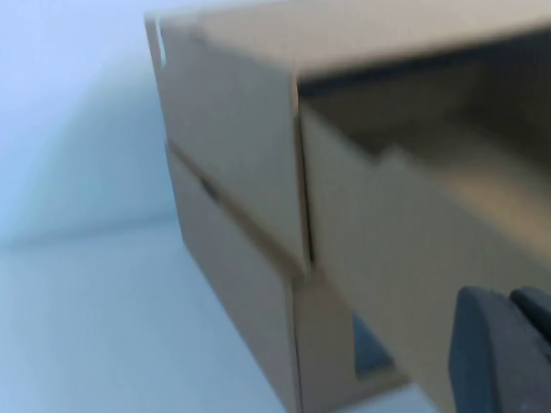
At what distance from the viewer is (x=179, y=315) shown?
0.491 m

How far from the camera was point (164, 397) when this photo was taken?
41.0 cm

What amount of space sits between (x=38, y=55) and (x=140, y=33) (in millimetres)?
92

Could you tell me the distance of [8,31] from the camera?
0.514 m

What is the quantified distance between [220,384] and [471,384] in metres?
0.331

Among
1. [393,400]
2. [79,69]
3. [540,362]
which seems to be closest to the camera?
[540,362]

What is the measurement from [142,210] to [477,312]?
547 millimetres

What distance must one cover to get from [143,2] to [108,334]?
0.963 feet

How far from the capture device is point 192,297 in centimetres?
51.2

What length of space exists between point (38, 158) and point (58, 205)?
5.4 cm

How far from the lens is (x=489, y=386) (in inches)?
3.35

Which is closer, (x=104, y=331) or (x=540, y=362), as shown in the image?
(x=540, y=362)

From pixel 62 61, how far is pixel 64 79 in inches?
0.65

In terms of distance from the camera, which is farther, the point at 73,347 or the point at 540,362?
the point at 73,347

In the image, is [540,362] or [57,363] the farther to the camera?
[57,363]

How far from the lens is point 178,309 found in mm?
500

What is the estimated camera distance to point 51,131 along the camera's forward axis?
562 millimetres

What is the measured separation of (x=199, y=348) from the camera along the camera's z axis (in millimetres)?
449

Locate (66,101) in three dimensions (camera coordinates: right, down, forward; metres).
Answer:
(-0.196, -0.099, 0.551)

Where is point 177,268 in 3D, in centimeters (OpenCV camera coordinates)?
(-9.5, 6.0, 55.9)

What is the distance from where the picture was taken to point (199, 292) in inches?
20.32

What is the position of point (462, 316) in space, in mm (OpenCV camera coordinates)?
(36, 21, 112)

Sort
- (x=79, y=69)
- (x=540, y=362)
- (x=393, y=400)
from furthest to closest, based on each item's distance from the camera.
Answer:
(x=79, y=69) > (x=393, y=400) > (x=540, y=362)
